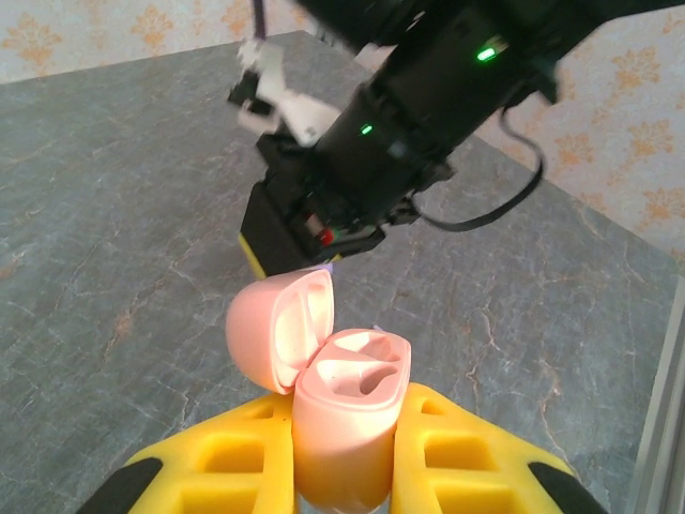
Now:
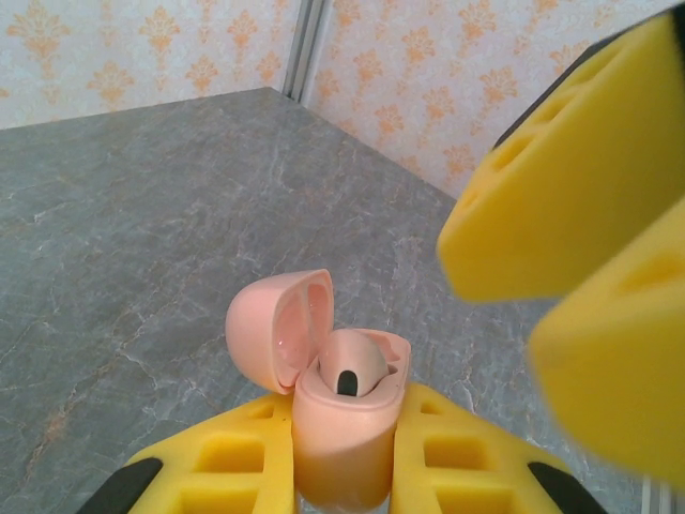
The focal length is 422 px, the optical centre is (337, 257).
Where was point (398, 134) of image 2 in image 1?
hidden
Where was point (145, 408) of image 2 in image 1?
[195, 315]
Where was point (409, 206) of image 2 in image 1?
hidden
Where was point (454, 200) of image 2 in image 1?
[485, 144]
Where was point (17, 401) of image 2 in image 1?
[92, 303]
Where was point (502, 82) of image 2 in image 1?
hidden
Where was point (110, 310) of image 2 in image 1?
[162, 234]
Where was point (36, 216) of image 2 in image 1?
[94, 152]
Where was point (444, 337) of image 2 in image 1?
[466, 270]
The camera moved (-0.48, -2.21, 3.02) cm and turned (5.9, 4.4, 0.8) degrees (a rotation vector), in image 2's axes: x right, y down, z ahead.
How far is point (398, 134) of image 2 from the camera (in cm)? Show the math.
In image 1: hidden, so can't triangulate
Depth ≈ 72.2 cm
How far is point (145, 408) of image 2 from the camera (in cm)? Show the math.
In image 1: (195, 315)
Lens distortion: small
Without the rotation = (195, 315) rotated by (-5.9, -4.4, -0.8) degrees = (156, 365)
Shift in y = 365 - 408 = -43 px
Pixels from centre = 365 - 257 = 108 px
Depth = (focal length × move down - pixels from centre × move ahead) / shift = (422 × (-2.21) - 108 × 3.02) / (-43) = (-932.62 - 326.16) / (-43) = -1258.78 / (-43) = 29.3 cm
